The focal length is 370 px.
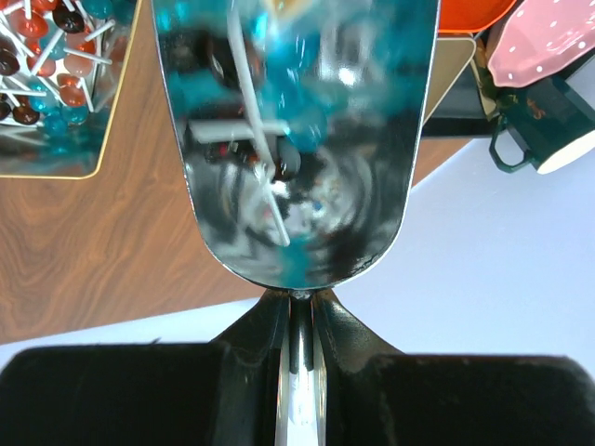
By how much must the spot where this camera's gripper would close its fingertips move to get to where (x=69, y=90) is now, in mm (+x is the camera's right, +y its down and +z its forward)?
(-145, -104, 75)

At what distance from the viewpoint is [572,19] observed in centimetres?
37.6

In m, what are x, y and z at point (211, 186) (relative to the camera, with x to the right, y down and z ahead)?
(-0.027, -0.012, 0.105)

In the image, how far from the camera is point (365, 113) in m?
0.099

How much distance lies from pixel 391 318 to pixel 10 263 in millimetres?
574

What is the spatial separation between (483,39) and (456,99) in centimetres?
9.2

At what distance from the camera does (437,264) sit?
24.30 inches

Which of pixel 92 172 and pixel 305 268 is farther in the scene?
pixel 92 172

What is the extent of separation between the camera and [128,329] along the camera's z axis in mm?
703

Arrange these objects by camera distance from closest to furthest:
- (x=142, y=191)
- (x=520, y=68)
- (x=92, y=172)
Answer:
(x=92, y=172) < (x=142, y=191) < (x=520, y=68)

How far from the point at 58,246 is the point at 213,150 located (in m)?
0.367

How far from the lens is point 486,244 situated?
0.561 m

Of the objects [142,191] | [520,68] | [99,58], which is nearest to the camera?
[99,58]

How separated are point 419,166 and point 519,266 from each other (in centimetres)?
20.7

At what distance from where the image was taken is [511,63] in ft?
1.312

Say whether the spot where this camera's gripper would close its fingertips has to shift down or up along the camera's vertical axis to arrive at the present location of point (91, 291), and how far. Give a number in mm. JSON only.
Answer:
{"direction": "down", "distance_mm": 68}

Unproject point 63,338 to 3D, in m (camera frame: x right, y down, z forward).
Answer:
(-0.406, 0.185, 0.607)

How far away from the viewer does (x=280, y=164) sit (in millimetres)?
105

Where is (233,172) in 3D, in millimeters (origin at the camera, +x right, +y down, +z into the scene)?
(-20, -16, 105)

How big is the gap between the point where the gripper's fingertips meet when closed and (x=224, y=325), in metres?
0.750

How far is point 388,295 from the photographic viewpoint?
687 millimetres

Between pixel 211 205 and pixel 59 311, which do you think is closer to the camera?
pixel 211 205

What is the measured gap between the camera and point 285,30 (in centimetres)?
9.0

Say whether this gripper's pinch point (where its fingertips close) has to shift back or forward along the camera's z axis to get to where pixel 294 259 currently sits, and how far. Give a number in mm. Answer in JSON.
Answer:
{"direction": "back", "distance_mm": 38}

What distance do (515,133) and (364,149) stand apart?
44.5cm

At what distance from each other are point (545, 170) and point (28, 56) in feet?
1.685
